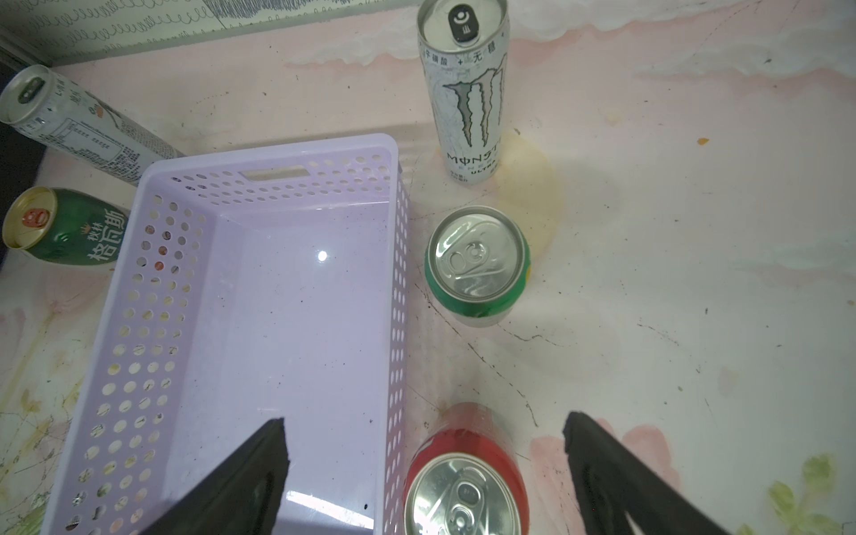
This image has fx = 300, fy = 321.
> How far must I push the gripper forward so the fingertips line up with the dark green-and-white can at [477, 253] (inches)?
3.7 in
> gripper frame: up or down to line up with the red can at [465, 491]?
down
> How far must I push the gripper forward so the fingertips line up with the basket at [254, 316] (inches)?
7.7 in
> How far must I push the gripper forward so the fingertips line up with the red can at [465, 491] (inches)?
0.8 in
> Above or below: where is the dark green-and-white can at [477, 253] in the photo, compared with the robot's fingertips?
above
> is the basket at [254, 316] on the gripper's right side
no
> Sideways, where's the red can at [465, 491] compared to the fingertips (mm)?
right: 19 mm
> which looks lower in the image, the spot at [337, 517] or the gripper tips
the spot at [337, 517]
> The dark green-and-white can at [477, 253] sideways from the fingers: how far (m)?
right: 0.029 m
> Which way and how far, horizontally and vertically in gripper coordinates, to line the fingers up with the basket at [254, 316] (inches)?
left: 7.1 in and down: 4.0 in
